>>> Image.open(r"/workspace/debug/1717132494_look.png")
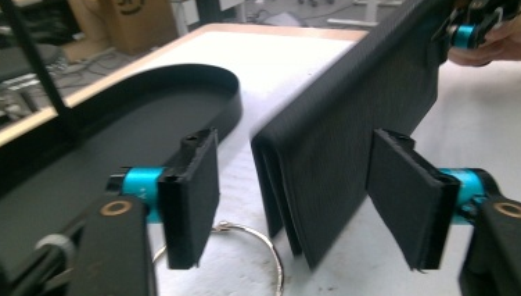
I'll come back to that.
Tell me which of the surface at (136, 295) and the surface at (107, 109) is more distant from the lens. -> The surface at (107, 109)
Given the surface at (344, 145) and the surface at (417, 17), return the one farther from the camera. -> The surface at (417, 17)
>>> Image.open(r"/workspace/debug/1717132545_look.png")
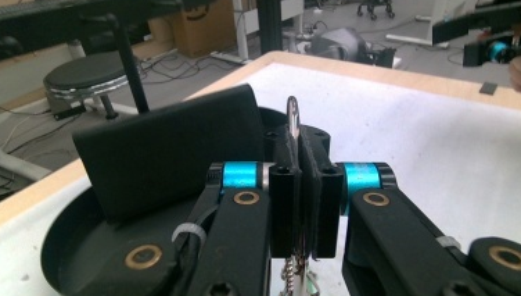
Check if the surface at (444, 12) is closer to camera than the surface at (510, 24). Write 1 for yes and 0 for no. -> 0
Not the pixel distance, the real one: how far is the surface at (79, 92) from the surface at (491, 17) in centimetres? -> 105.2cm
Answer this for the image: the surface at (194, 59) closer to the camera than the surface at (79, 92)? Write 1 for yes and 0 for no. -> 0
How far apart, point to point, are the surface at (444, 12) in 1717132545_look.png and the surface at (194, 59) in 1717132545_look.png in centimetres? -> 197.3cm
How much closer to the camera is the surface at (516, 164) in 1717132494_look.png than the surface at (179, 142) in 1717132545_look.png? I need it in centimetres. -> 8.9cm
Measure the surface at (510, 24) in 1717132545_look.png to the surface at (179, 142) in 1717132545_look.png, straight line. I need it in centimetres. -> 36.9cm
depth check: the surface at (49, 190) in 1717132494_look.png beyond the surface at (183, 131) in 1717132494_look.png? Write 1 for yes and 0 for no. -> 0
